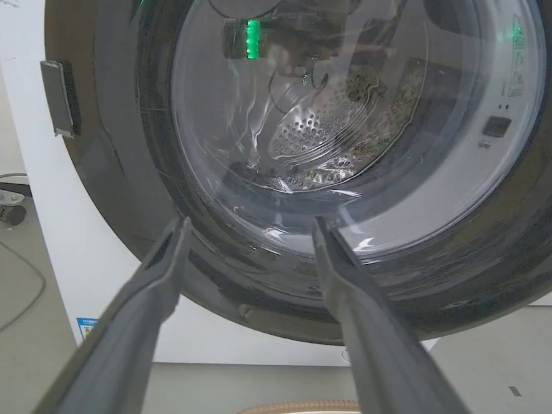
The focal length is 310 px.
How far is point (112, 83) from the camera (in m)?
0.256
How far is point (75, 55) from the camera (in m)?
0.238
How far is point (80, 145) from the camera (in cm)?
27.4
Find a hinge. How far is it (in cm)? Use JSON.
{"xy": [59, 97], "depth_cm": 24.5}
